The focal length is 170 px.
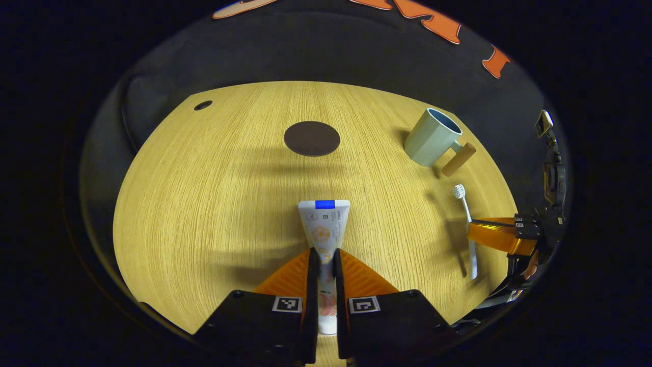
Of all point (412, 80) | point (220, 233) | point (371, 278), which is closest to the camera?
point (371, 278)

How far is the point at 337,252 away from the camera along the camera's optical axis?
122 mm

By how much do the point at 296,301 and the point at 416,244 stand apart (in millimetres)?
196

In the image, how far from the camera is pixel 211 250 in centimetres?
15.3

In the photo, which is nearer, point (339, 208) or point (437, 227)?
point (339, 208)

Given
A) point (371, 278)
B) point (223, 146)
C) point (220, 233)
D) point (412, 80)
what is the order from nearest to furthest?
point (371, 278) < point (220, 233) < point (223, 146) < point (412, 80)

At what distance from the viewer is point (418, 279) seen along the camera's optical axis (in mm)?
164

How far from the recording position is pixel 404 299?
58 mm

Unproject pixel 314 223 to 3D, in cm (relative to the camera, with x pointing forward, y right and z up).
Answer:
(11.9, -0.8, -3.1)

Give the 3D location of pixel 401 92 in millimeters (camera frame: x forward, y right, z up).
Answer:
(461, 281, 393)

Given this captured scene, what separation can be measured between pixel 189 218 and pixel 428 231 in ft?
1.158

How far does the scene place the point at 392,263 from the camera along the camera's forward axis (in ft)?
0.576

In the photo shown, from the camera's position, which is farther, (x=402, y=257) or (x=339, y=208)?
(x=402, y=257)

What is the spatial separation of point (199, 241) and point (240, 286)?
0.277 feet

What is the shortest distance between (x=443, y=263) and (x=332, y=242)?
209mm

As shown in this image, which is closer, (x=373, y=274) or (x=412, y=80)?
(x=373, y=274)

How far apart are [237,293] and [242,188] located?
0.170m

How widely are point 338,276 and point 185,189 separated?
0.256 m

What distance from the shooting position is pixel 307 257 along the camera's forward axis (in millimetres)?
118

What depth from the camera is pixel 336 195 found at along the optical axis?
217 millimetres

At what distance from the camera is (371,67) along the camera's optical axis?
1.241 feet

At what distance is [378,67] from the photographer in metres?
0.373

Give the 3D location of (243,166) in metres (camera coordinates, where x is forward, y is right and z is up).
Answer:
(0.222, -0.124, 0.033)
